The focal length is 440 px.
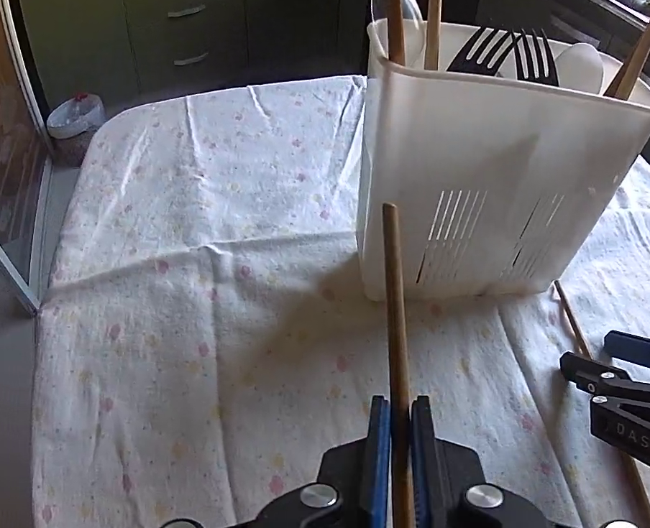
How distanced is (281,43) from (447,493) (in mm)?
1951

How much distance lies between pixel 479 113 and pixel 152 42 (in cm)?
175.1

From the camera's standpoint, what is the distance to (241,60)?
1740mm

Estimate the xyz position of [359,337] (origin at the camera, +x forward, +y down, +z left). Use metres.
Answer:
(0.257, 0.043, -0.020)

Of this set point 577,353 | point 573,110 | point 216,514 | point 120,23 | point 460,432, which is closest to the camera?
point 573,110

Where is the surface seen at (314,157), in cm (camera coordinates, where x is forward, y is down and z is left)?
(36.5, -8.9, 1.0)

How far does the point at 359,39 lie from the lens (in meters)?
1.584

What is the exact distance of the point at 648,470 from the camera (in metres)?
0.193

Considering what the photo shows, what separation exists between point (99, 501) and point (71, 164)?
1.673 meters

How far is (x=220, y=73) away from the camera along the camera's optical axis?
5.742ft

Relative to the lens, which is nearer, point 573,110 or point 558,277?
point 573,110

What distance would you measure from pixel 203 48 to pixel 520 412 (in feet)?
5.958

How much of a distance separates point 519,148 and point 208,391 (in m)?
0.202

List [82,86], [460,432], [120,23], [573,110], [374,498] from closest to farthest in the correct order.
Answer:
[374,498], [573,110], [460,432], [120,23], [82,86]

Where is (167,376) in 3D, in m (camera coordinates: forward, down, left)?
(0.242, 0.063, 0.094)

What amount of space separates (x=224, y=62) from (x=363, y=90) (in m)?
1.518

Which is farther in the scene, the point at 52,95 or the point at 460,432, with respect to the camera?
the point at 52,95

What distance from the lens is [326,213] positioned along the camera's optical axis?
320 mm

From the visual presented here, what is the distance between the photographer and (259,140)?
0.383 meters

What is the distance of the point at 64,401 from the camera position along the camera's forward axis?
0.228 metres

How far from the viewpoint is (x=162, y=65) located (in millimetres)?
1604

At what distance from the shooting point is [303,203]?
32.6cm

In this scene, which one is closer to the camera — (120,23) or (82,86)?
(120,23)
